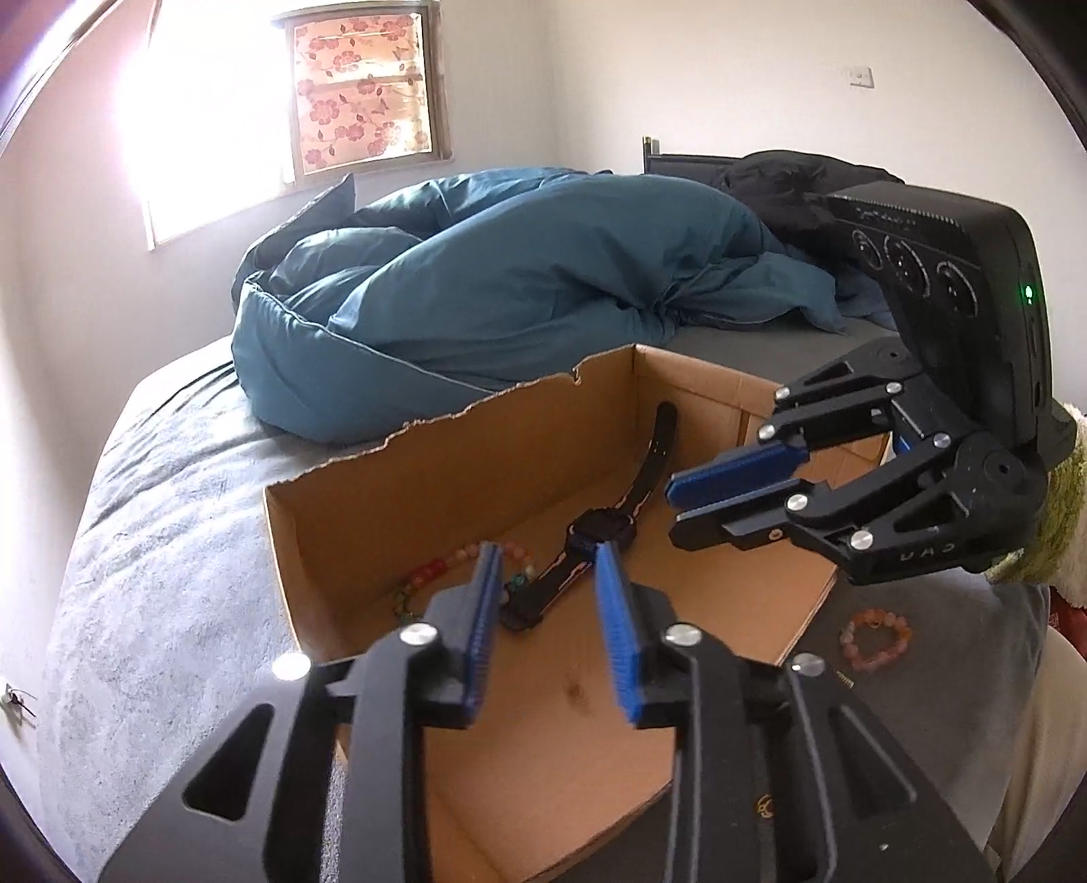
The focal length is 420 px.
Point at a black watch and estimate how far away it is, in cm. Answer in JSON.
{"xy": [602, 528], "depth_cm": 30.0}
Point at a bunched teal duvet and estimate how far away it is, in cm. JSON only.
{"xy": [516, 285], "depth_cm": 48.2}
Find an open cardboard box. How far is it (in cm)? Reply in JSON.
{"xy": [407, 496], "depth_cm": 26.2}
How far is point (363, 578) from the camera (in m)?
0.261
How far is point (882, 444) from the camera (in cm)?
19.0
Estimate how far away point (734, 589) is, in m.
0.256
